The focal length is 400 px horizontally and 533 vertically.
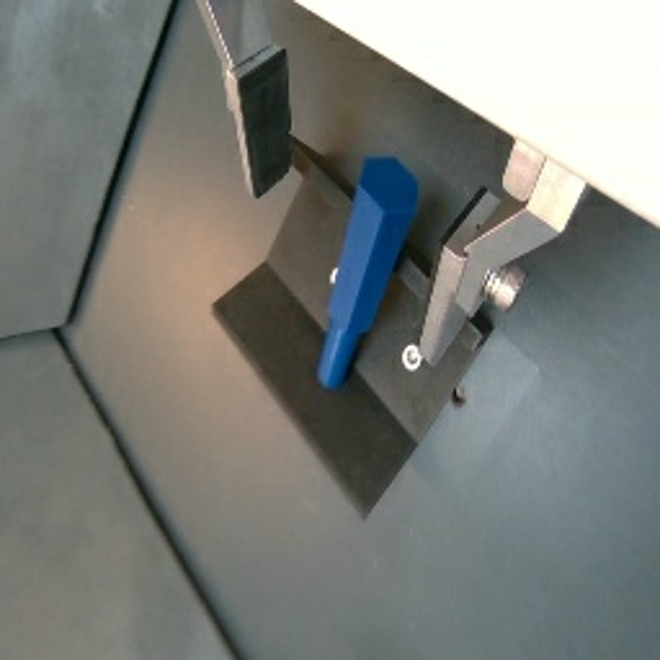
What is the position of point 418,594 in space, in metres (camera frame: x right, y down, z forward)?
(0.052, 0.108, 0.216)

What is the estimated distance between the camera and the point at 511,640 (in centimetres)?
19.5

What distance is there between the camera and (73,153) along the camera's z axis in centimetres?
29.7

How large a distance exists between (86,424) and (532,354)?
0.327m

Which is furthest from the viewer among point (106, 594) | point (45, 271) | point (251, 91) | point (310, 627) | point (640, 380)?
point (45, 271)

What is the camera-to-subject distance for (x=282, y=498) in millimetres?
255

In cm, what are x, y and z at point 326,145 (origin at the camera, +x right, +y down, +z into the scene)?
(0.2, -8.0, 23.2)

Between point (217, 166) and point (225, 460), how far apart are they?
150 millimetres

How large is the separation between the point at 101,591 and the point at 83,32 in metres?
0.290

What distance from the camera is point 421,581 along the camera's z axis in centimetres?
21.5

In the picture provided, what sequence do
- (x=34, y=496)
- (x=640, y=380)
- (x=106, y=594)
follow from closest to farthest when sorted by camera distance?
(x=640, y=380), (x=106, y=594), (x=34, y=496)

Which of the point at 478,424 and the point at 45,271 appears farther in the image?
the point at 45,271

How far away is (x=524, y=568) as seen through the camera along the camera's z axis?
19.2cm

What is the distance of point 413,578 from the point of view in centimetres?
21.7

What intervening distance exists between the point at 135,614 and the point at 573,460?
28.1 centimetres

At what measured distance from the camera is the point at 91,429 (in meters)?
0.325

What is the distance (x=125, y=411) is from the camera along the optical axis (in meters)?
0.323

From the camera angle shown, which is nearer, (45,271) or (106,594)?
(106,594)

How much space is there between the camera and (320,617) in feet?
0.804

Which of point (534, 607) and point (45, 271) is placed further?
point (45, 271)

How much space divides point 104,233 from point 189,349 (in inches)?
4.52

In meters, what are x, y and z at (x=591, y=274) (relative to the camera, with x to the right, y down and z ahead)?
(0.118, -0.018, 0.175)

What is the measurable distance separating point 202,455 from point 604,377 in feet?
0.794
